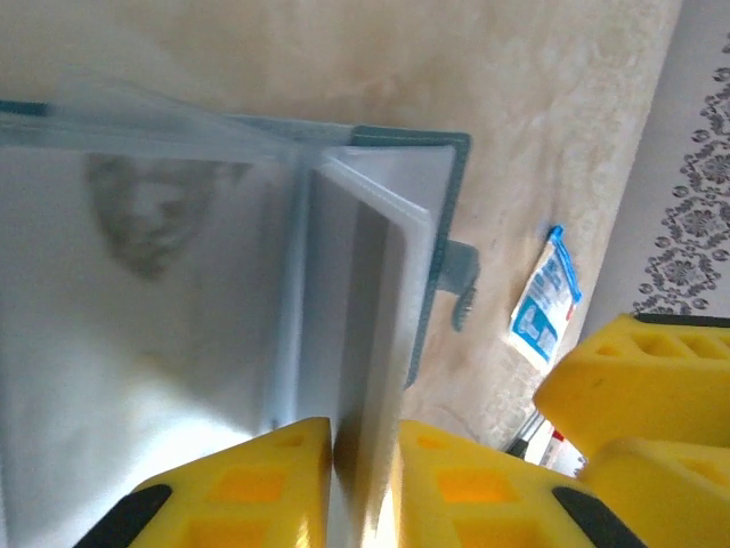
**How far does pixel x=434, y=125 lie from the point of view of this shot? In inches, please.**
Roughly 6.2in

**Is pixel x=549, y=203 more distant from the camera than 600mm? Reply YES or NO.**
NO

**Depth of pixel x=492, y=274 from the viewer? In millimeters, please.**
Roughly 245mm

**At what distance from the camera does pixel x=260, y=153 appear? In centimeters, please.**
Roughly 9.4cm

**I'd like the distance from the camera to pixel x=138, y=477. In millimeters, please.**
Roughly 92mm

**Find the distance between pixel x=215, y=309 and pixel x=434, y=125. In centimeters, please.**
Roughly 10.3cm

